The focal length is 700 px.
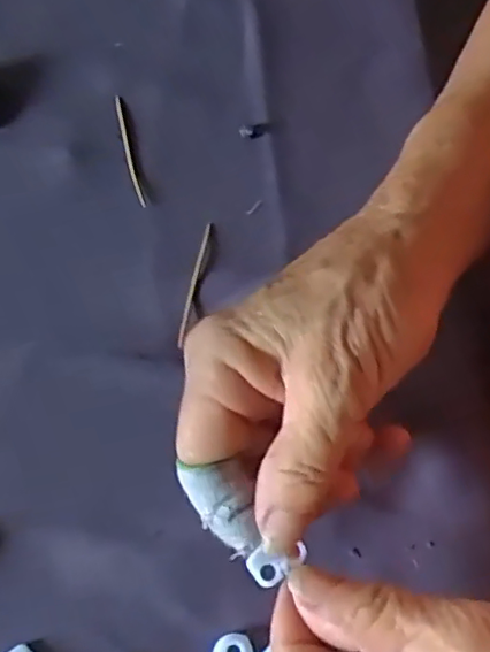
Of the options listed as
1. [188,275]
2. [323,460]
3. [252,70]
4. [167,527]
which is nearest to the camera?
[323,460]

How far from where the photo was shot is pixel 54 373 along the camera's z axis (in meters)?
0.298

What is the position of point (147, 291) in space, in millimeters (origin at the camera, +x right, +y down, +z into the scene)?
(-41, -15, 307)

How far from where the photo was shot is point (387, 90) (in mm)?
343

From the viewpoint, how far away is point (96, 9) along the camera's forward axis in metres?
0.358

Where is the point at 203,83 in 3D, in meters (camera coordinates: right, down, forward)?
(-0.020, -0.117, 0.344)

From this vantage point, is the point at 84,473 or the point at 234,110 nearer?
the point at 84,473

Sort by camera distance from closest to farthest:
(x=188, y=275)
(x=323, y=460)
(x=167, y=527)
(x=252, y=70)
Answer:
1. (x=323, y=460)
2. (x=167, y=527)
3. (x=188, y=275)
4. (x=252, y=70)

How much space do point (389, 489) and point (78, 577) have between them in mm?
124

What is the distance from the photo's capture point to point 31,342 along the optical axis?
30.4 centimetres

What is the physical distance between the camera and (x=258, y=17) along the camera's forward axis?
0.352 m

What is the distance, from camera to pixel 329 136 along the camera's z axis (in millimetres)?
336

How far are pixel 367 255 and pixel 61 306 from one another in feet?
0.486

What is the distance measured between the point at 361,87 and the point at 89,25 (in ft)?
0.448

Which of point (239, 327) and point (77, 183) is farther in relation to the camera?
point (77, 183)

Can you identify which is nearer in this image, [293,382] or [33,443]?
[293,382]

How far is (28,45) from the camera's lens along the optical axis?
35.2cm

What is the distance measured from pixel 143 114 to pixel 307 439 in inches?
7.82

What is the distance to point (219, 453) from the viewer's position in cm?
22.4

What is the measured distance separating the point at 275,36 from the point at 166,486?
22.2cm

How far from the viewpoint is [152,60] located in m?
0.350

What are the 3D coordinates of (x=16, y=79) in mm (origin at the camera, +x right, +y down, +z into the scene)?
(-107, -116, 345)

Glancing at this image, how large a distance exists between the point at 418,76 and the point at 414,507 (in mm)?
207
